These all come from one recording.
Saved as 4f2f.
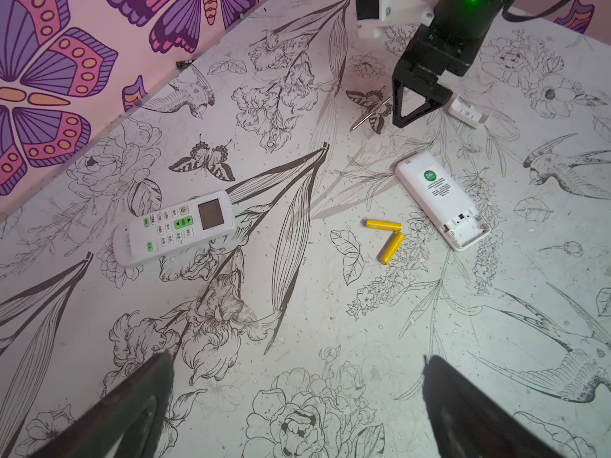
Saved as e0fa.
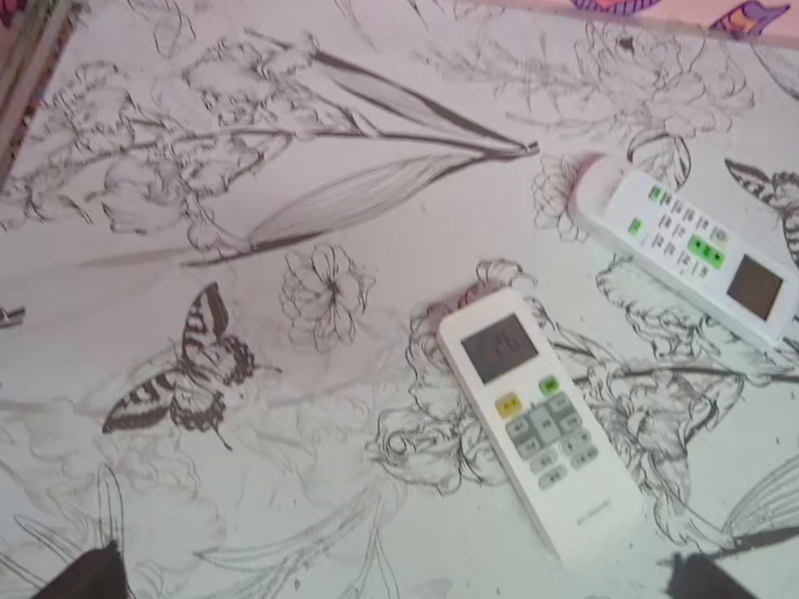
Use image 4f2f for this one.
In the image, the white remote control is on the right.
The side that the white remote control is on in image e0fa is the right.
